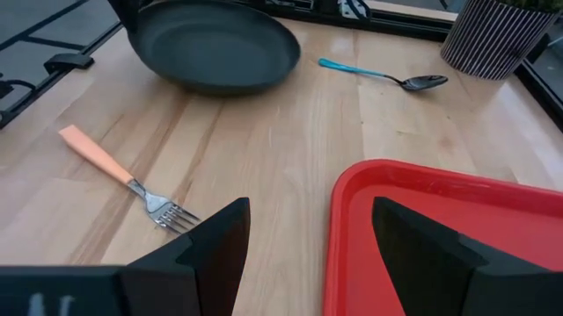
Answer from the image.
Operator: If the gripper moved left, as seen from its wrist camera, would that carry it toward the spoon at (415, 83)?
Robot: no
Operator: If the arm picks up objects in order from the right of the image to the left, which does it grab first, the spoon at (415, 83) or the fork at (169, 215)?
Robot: the spoon
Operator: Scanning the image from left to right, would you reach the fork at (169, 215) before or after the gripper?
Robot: before
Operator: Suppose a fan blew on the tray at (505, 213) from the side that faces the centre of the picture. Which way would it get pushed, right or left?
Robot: right
